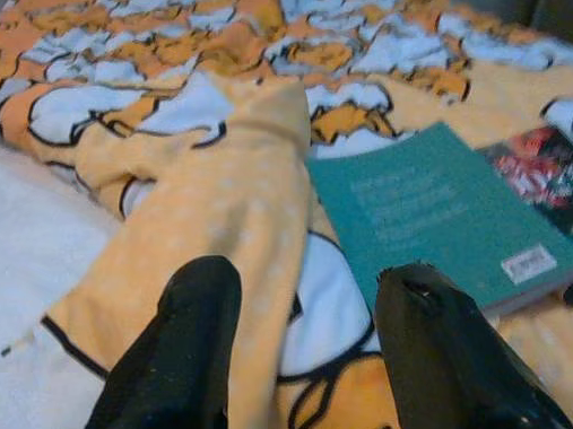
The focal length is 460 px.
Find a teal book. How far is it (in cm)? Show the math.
Position in the image: (439, 218)
Opposite edges: (350, 262), (512, 190)
Size in pixels = sqrt((512 - 350)**2 + (262 - 190)**2) = 177 px
Actual size ~ 13.5 cm
Depth = focal length * actual size / size in pixels = 460 * 13.5 / 177 = 35.1 cm
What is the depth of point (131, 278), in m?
0.282
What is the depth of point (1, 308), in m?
0.331
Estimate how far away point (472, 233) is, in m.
0.329
